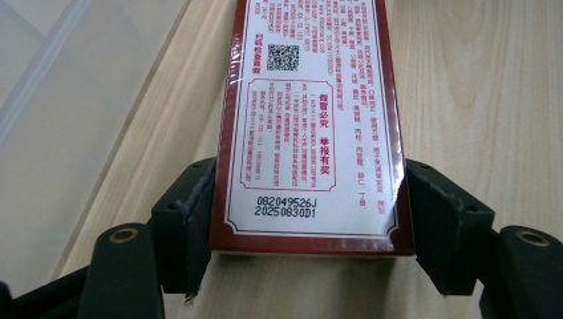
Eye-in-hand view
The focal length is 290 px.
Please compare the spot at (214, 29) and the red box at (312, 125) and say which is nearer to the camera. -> The red box at (312, 125)
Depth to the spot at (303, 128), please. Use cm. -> About 8.2 centimeters
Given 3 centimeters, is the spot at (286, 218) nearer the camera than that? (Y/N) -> N
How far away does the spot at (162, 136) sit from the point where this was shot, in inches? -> About 4.6 inches
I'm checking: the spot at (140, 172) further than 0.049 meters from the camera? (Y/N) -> Y
